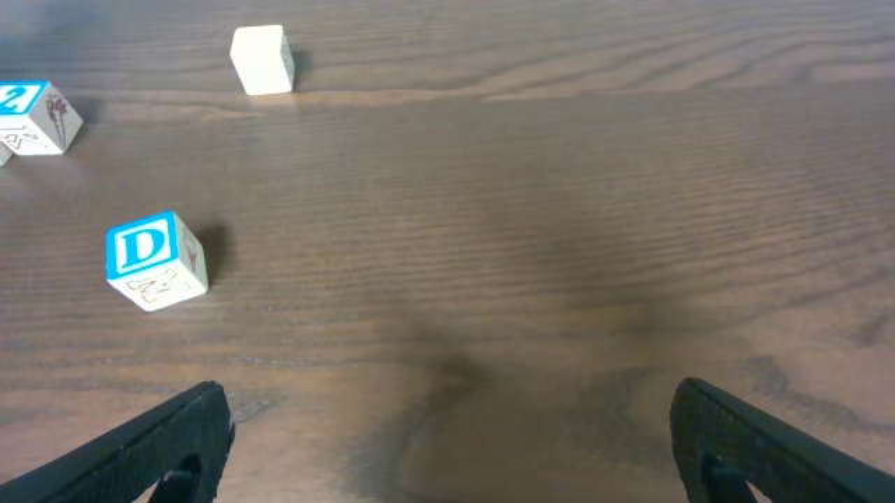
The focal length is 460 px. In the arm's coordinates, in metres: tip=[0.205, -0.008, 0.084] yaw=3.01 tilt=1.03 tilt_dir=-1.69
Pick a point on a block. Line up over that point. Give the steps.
Block: at (157, 273)
Going straight down, the gripper lands at: (448, 480)
Gap right in the picture: about -0.125 m
Gap up in the picture: about 0.076 m
Picture right, in the arm's axes = (cos(yaw), sin(yaw)) = (cos(3.01), sin(3.01)) = (-0.991, 0.131)
Picture up, in the arm's axes = (-sin(yaw), cos(yaw)) = (-0.131, -0.991)
Move = gap right * picture right + gap up * picture up = -0.125 * (-0.991, 0.131) + 0.076 * (-0.131, -0.991) = (0.114, -0.092) m
Target = tip + move = (0.205, -0.008) + (0.114, -0.092) = (0.319, -0.100) m
Distance to move = sqrt(0.114^2 + (-0.092)^2) = 0.146 m
Lined up already (within 0.02 m)? 0.146 >= 0.02, so no
